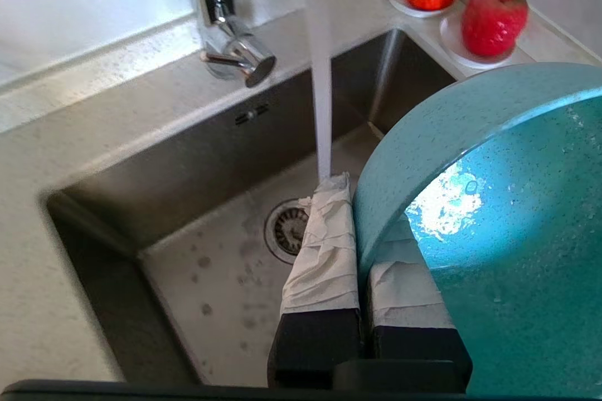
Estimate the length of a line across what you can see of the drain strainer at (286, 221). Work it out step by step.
Real span: about 10.5 cm
Endpoints: (277, 257), (292, 199)
Span in pixels = sqrt((292 - 277)^2 + (257 - 199)^2) = 60 px
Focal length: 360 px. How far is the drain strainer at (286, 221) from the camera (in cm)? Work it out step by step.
Distance = focal length * real span / span in pixels = 360 * 10.5 / 60 = 63.0 cm
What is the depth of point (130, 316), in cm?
40.9
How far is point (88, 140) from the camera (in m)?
0.402
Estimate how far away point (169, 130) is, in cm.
41.9
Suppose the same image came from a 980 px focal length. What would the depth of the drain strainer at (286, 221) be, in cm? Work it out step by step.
Distance = focal length * real span / span in pixels = 980 * 10.5 / 60 = 171.5 cm
